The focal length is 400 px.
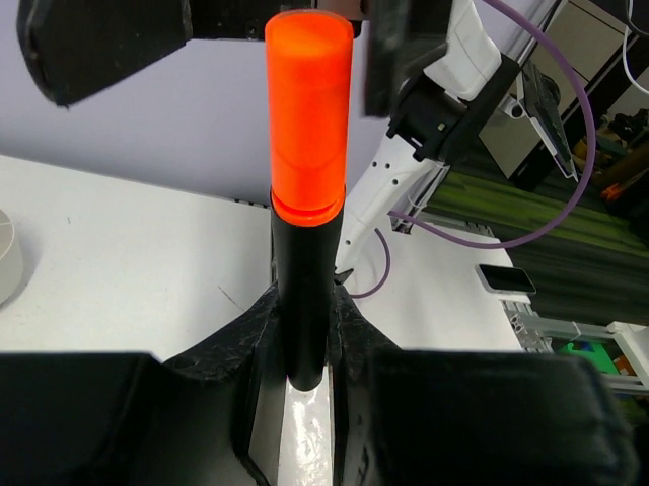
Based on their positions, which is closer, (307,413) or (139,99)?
(307,413)

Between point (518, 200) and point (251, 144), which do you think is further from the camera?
point (518, 200)

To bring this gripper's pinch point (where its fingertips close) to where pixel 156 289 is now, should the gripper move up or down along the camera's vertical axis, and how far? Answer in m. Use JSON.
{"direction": "down", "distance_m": 0.048}

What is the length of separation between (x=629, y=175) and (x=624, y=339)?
3601 millimetres

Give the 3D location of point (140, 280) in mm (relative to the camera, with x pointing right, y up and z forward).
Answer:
(-281, -52, 605)

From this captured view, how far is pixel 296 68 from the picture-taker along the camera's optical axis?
6.5cm

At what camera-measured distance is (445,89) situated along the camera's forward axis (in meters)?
0.407

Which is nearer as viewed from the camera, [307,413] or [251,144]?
[307,413]

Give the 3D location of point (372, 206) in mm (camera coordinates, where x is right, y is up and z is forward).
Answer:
(61, 52, 508)

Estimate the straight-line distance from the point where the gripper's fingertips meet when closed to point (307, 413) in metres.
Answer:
0.458

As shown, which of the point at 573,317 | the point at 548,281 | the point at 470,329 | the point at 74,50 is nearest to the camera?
the point at 74,50

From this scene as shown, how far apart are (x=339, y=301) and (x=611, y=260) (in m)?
3.682

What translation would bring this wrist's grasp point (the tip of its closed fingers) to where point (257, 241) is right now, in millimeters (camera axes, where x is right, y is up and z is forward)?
(-120, 26, 595)

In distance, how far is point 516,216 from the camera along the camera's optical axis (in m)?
2.946

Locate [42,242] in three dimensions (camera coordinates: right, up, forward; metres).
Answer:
(-0.424, 0.006, 0.592)

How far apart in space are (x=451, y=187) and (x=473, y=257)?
2076 mm

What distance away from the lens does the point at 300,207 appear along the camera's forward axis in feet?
0.270

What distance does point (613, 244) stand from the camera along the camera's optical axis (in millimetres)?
3253

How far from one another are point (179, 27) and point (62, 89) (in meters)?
0.056

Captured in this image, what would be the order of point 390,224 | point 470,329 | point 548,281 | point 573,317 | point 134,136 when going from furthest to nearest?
point 548,281 → point 573,317 → point 390,224 → point 470,329 → point 134,136

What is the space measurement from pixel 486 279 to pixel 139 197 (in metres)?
0.739

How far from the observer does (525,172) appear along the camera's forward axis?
3.259 metres

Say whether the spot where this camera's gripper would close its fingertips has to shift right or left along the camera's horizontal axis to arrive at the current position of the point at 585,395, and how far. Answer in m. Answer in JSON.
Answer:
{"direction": "right", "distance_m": 0.028}

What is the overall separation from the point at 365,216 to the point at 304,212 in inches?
17.19

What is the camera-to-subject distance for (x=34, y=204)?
2.075 feet

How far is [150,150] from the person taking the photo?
74.4 centimetres

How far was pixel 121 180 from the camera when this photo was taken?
730mm
